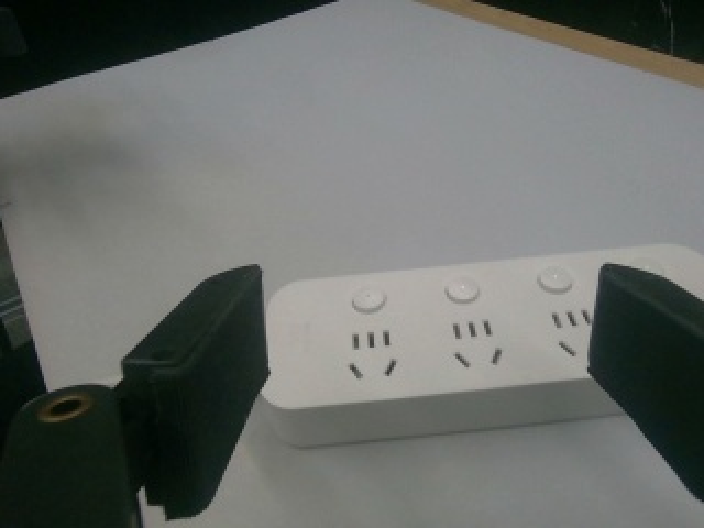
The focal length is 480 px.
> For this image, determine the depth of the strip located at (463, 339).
0.195 metres
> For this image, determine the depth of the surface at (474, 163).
0.346 metres
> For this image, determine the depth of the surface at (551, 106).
0.400 metres
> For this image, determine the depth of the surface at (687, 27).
1.775 metres
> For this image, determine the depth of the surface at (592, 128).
0.367 metres
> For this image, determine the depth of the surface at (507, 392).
0.180 metres
